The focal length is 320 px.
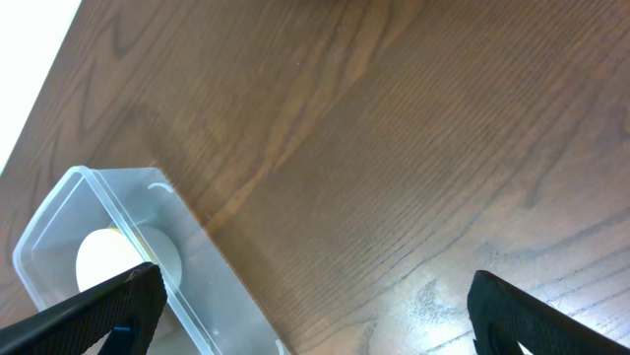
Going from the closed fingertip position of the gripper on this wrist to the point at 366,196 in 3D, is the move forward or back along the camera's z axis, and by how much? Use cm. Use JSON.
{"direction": "forward", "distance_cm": 20.9}

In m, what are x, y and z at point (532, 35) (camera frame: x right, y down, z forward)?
(0.168, -0.107, 0.241)

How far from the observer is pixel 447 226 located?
0.918 ft

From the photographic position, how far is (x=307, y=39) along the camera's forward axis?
0.306 metres

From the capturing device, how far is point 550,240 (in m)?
0.252

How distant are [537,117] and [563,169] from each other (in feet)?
0.144

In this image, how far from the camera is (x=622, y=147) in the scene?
0.229 meters

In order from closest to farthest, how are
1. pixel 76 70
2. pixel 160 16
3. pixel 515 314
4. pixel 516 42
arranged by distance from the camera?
pixel 515 314 < pixel 516 42 < pixel 160 16 < pixel 76 70

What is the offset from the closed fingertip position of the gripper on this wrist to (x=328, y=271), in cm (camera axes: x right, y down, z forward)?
(1.7, 6.3, 23.3)

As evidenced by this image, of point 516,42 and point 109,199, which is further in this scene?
point 109,199

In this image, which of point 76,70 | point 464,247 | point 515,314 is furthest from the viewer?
point 76,70

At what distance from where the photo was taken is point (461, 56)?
0.853 feet

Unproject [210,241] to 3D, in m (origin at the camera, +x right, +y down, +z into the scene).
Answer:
(-0.122, 0.077, 0.380)

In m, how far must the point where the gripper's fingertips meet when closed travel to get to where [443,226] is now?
0.219

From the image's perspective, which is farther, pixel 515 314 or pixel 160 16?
pixel 160 16

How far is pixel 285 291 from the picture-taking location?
0.350 metres

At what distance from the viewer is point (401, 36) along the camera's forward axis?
275mm

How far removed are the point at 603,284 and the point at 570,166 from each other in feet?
0.310

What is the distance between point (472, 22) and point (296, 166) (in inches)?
7.79

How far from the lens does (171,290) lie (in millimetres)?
288

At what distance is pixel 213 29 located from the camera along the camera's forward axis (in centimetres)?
34.4

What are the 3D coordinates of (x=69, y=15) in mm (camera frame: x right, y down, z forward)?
(-323, -214, 421)

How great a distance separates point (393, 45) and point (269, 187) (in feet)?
0.603

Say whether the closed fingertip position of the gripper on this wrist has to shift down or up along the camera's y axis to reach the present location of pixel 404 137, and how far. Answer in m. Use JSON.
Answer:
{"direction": "up", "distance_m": 0.069}

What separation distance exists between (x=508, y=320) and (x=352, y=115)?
0.243 m

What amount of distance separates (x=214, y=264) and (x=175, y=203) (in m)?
0.089

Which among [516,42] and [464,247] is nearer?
[516,42]
